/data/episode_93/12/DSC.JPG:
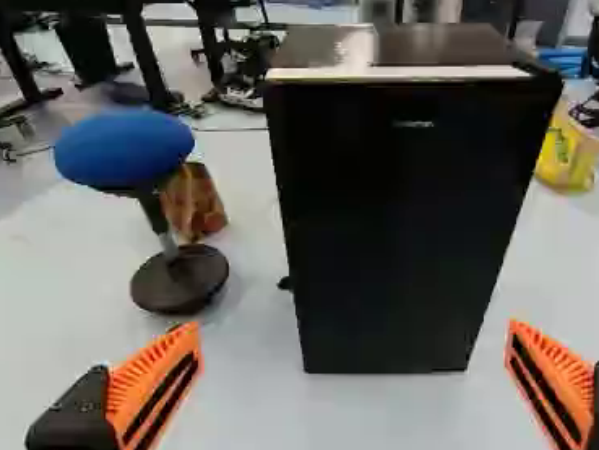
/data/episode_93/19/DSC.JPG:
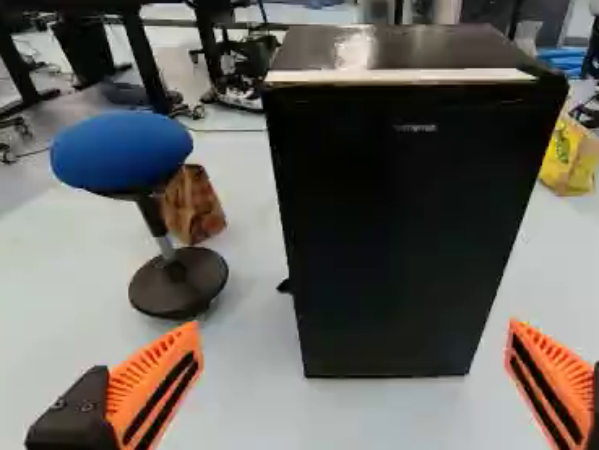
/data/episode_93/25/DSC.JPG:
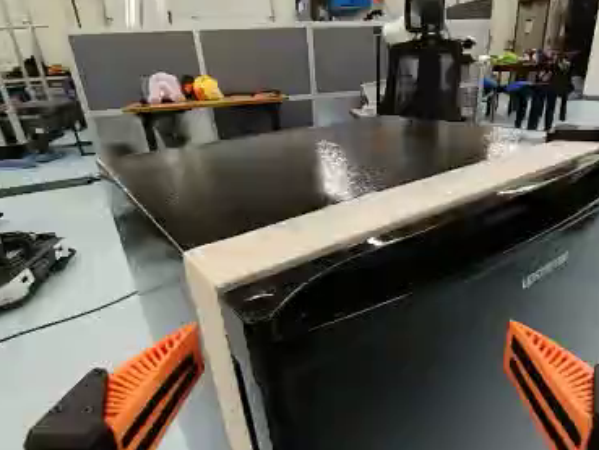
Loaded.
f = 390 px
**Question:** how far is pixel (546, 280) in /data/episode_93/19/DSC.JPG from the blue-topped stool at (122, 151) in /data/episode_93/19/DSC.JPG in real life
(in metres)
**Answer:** 1.32 meters

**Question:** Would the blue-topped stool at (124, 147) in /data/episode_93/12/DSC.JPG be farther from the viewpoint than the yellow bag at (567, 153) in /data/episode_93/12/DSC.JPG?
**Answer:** no

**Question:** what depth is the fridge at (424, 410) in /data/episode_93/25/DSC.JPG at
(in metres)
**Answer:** 0.23 meters

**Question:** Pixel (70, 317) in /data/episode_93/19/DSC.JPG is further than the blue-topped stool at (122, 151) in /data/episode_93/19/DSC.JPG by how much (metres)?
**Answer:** 0.38 meters

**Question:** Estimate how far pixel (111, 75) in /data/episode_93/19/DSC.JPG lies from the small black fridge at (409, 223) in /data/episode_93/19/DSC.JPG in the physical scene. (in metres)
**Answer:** 3.41 meters

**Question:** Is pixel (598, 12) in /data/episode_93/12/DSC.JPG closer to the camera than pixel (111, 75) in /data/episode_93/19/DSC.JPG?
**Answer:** yes

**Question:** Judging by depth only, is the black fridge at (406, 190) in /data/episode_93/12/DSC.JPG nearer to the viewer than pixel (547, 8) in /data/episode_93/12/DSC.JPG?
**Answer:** yes

